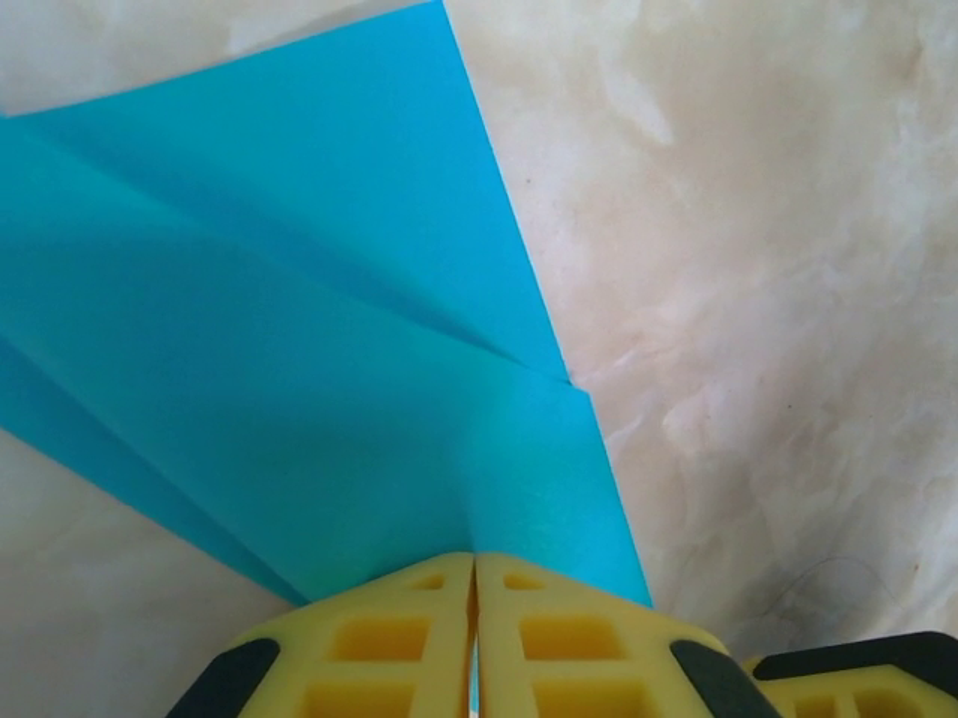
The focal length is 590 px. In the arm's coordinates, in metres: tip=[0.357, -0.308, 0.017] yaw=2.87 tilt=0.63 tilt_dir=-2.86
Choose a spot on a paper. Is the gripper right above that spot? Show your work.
Paper: at (298, 374)
Where the gripper would land: (469, 574)
Error right in the picture ≈ -0.026 m
Error up in the picture ≈ 0.035 m
Picture right, in the arm's axes = (cos(yaw), sin(yaw)) = (cos(2.87), sin(2.87)) = (-0.963, 0.268)
Picture up, in the arm's axes = (-sin(yaw), cos(yaw)) = (-0.268, -0.963)
Move = error right × picture right + error up × picture up = -0.026 × (-0.963, 0.268) + 0.035 × (-0.268, -0.963) = (0.016, -0.041) m
New position = tip + move = (0.357, -0.308) + (0.016, -0.041) = (0.373, -0.349) m
Length of the move = √(0.016² + (-0.041)²) = 0.044 m
Lined up (within 0.02 m)? 0.044 ≥ 0.02, so no
